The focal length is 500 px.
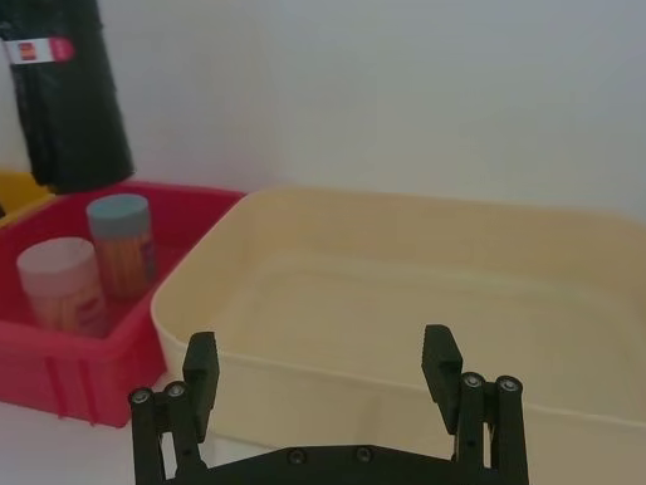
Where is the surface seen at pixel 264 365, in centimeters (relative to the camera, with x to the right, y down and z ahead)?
(-2.9, 6.0, 24.1)

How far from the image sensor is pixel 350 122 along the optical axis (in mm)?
461

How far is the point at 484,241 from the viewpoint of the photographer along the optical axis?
456 mm

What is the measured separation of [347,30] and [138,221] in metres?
0.241

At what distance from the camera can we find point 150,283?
428mm

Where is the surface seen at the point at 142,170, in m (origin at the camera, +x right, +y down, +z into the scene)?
(-0.197, -0.079, 0.528)

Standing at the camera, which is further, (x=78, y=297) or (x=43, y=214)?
(x=43, y=214)

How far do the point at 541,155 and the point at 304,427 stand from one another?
31.4 centimetres

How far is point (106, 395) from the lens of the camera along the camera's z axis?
0.298 metres

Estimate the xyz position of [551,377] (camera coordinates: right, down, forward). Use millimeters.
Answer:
(165, 98, 366)

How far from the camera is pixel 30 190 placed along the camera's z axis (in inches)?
20.02

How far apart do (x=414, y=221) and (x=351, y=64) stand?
153 millimetres

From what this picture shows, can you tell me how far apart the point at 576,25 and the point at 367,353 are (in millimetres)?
300

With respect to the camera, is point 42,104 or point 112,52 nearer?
point 42,104

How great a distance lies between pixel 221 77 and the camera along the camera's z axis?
467mm

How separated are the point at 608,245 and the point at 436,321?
0.165m

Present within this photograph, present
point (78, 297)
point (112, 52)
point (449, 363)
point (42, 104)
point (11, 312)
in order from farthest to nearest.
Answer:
1. point (112, 52)
2. point (11, 312)
3. point (78, 297)
4. point (42, 104)
5. point (449, 363)

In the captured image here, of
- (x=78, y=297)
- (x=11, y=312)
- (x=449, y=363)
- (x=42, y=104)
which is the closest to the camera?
(x=449, y=363)

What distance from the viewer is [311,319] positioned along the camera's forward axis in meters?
0.417

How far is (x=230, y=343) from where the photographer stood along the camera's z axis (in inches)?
15.29

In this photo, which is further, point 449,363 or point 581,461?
point 581,461

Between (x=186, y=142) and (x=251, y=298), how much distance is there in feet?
0.608

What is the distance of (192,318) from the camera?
358 mm
